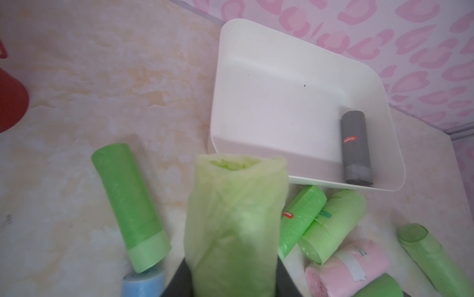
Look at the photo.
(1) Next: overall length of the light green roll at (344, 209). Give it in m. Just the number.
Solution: 0.137
